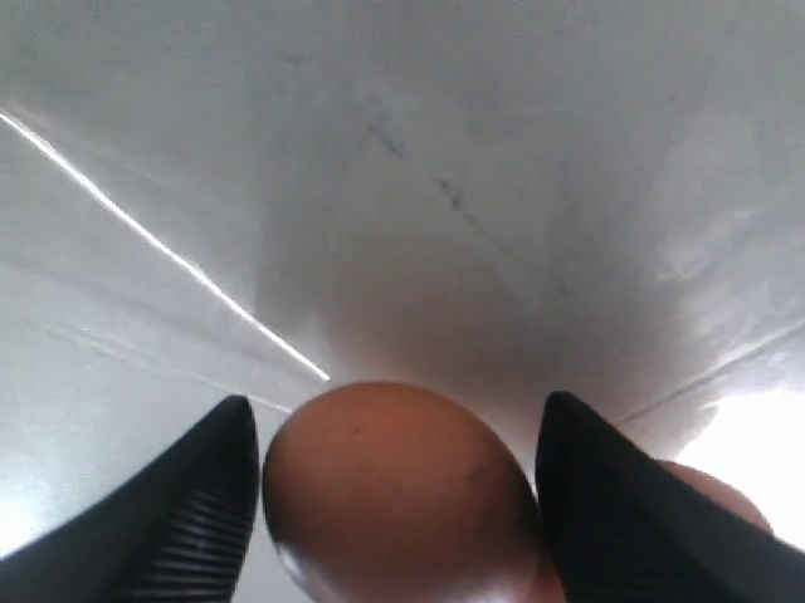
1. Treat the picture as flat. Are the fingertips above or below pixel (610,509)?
above
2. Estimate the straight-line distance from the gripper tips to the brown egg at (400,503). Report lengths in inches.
about 0.9 inches
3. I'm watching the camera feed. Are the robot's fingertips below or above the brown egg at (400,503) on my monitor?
above
